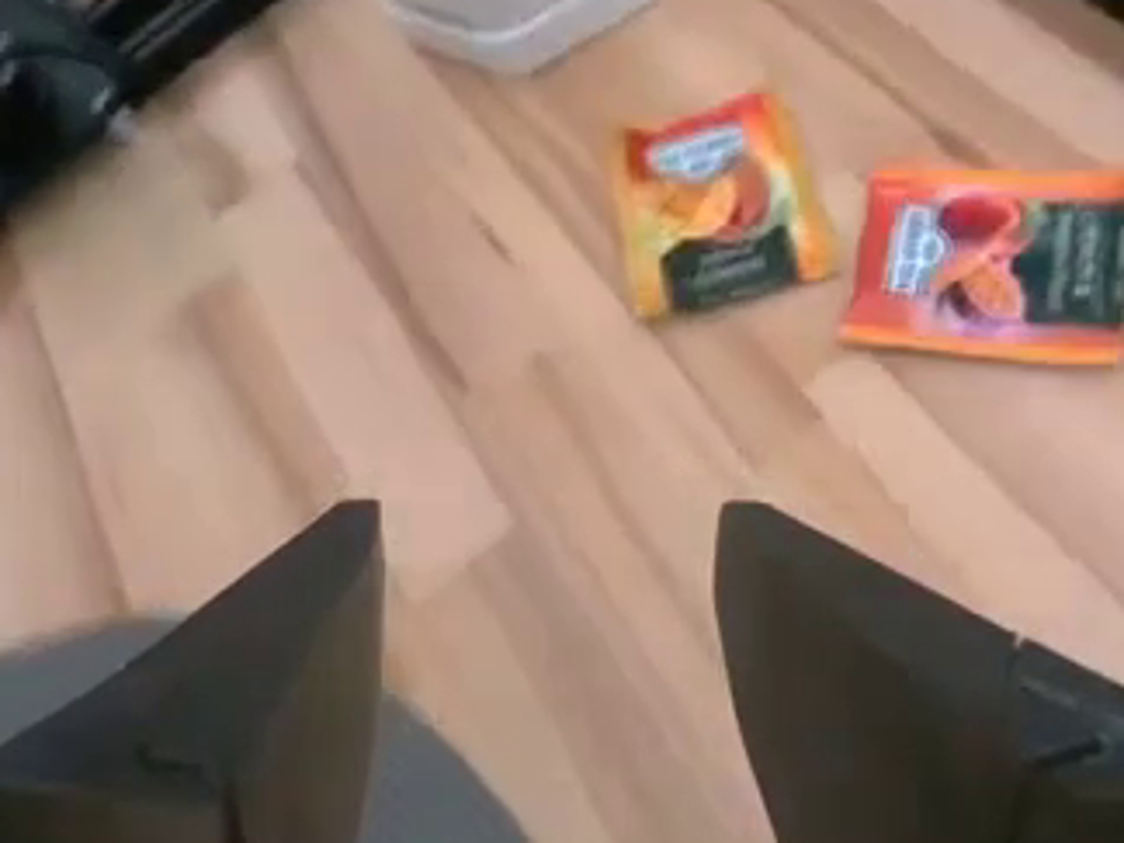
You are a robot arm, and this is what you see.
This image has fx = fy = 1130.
What's the camera depth reading for the orange tea sachet at pixel (1000, 248) (centimeters)? A rough figure will do. Reply in plain English.
33 centimetres.

Between the orange tea sachet at pixel (1000, 248) and the orange-yellow tea sachet at pixel (723, 216), what's the distance (centimeters)? A rough figure will do. Reply in plain English.
Close to 9 centimetres.

How far should the jaws open to grab the orange-yellow tea sachet at pixel (723, 216) (centimeters)? A rough figure will do. Reply in plain English.
Best guess: 6 centimetres.

